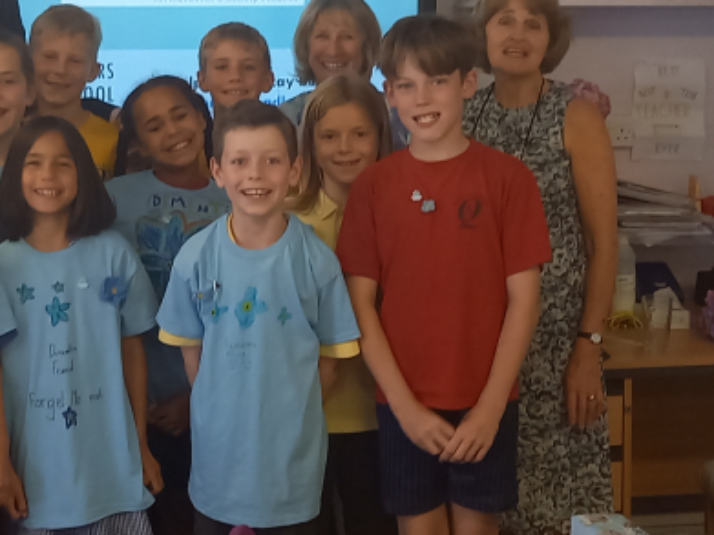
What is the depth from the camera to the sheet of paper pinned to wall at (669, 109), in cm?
359.0
